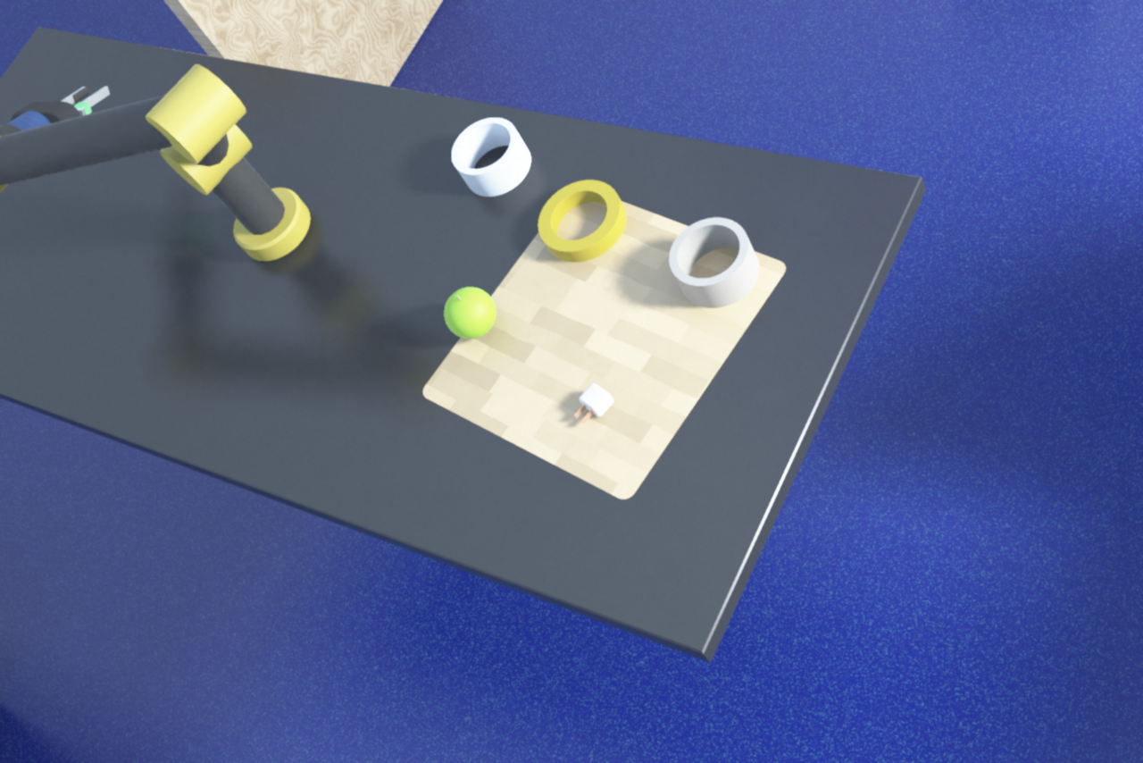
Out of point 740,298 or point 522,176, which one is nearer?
point 740,298

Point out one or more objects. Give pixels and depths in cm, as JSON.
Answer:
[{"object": "plug", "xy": [594, 402], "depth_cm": 176.6}]

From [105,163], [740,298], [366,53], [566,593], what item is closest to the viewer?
[566,593]

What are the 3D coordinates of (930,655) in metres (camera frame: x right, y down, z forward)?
(0.542, 0.414, 2.312)

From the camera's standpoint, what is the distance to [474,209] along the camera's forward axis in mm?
2021

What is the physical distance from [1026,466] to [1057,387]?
15.0cm

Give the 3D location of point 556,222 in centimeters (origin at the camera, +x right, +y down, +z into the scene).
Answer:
(-1.9, -20.2, 194.7)

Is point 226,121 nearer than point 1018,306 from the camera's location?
Yes

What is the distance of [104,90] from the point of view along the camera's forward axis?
2240mm

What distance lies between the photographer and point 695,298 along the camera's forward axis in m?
1.796

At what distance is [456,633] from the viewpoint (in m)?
2.632

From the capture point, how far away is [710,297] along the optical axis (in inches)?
70.08

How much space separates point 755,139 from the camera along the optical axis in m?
2.952

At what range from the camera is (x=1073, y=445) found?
2.399m

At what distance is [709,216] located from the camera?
1.871 metres

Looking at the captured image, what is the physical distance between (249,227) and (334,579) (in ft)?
2.963

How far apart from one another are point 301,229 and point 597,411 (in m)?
0.576

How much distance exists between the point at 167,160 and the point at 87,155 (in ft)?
0.377
